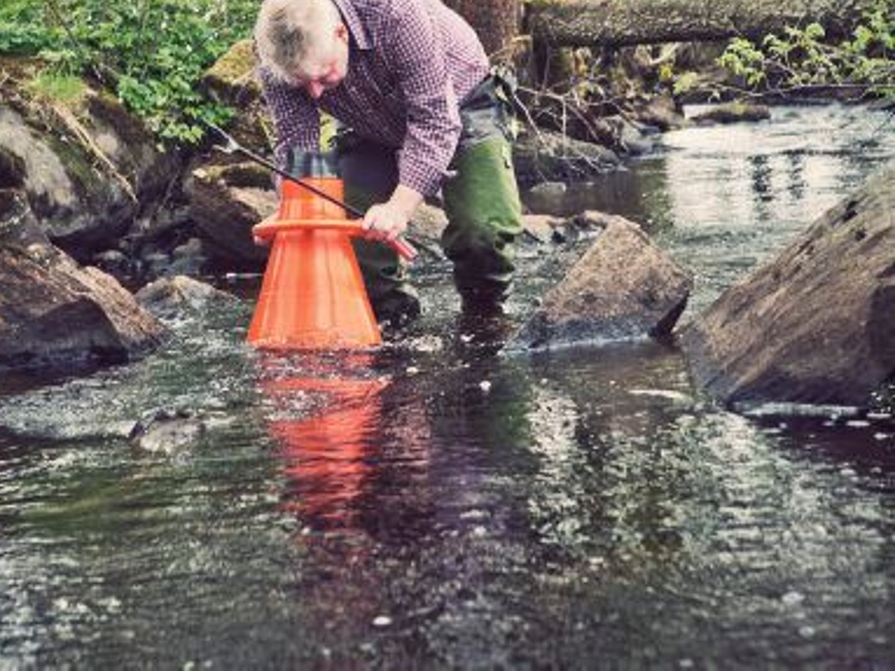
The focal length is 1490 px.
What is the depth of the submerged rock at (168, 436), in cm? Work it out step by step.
Edge pixels: (140, 449), (196, 416)
Real span ≈ 20.2 cm
Apparent span = sqrt((196 - 140)^2 + (449 - 416)^2) = 65 px
Distance = focal length * real span / apparent span = 1490 * 20.2 / 65 = 463.0 cm
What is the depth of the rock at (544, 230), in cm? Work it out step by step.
Edge pixels: (522, 228), (563, 228)
Real span ≈ 26.3 cm
Apparent span = 563 - 522 = 41 px
Distance = focal length * real span / apparent span = 1490 * 26.3 / 41 = 955.8 cm
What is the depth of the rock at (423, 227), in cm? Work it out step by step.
Edge pixels: (426, 203), (426, 252)
Real span ≈ 30.5 cm
Apparent span = 252 - 203 = 49 px
Distance = focal length * real span / apparent span = 1490 * 30.5 / 49 = 927.4 cm
